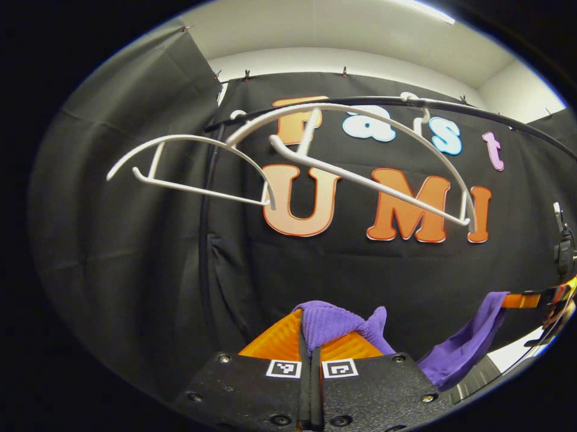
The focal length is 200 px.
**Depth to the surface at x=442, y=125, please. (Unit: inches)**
23.1 in.

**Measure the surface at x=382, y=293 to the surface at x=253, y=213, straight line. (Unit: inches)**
26.9 in.

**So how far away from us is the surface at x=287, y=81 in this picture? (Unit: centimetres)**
79.6 cm.

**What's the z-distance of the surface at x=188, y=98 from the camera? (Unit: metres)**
0.603 m.

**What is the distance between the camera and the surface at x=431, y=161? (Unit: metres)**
0.616 m.

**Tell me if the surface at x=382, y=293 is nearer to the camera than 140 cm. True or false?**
True.

